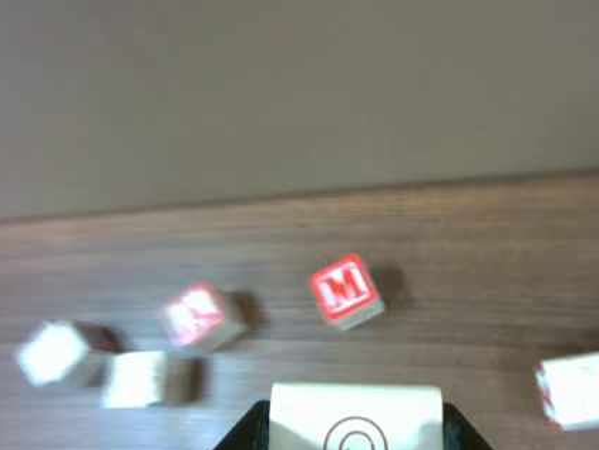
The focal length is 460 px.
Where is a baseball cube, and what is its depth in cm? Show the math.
Location: (584, 400)
Edges: (577, 356), (588, 428)
Span in pixels = sqrt((588 - 577)^2 + (428 - 356)^2) = 73 px
Actual span: about 3.3 cm
Depth = focal length * actual span / span in pixels = 460 * 3.3 / 73 = 20.8 cm
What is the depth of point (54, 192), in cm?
32.3
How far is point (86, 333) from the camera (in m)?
0.30
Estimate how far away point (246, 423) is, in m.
0.08
